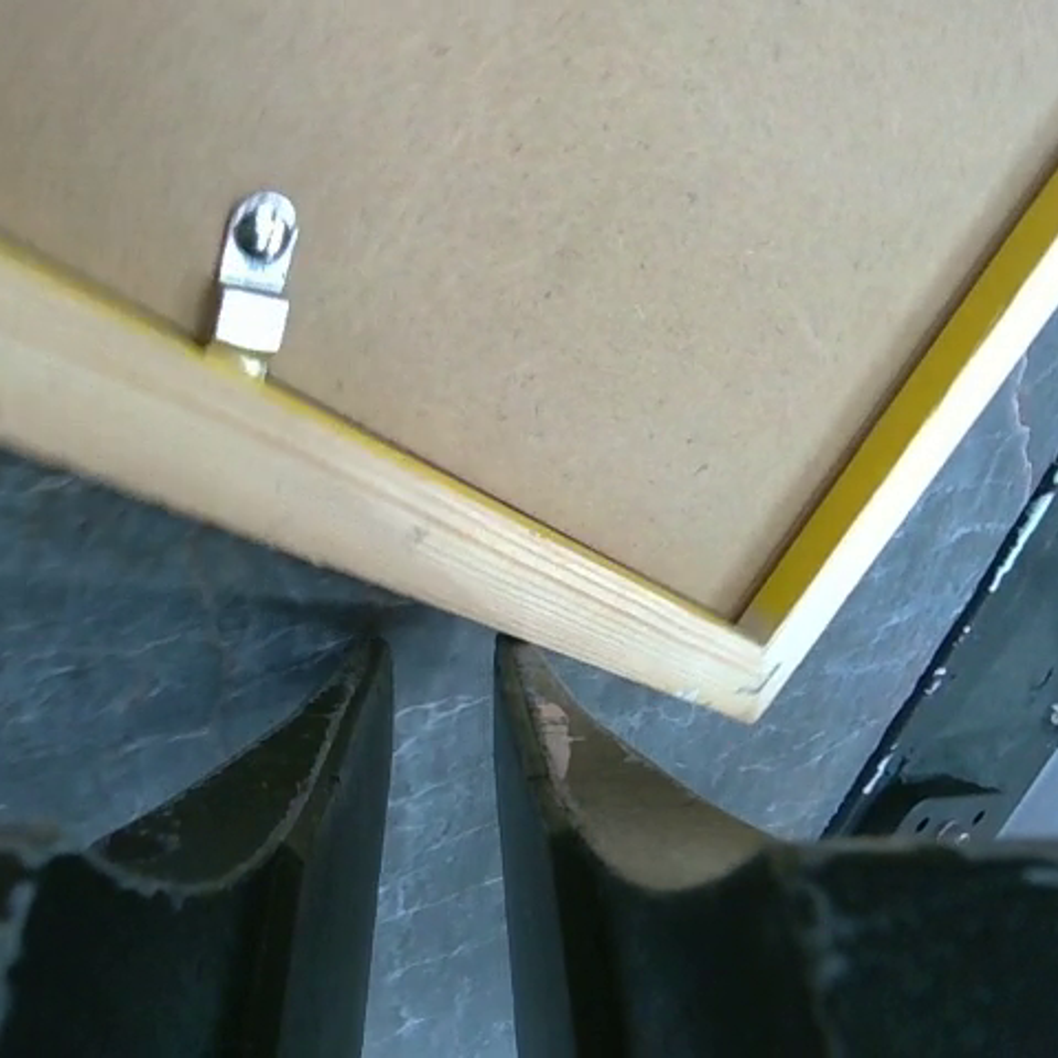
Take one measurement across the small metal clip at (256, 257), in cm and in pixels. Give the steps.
True size ≈ 2.0 cm
Opposite edges: (244, 368), (264, 190)
Size in the image = √((264 - 244)² + (368 - 190)²) = 179 px
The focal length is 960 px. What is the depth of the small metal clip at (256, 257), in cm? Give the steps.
Depth = focal length · true size / size in the image = 960 · 2.0 / 179 = 10.7 cm
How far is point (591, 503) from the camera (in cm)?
15.4
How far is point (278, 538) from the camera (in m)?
0.12
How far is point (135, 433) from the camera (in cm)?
10.7
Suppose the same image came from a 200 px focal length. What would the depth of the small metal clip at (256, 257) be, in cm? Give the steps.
Depth = focal length · true size / size in the image = 200 · 2.0 / 179 = 2.2 cm
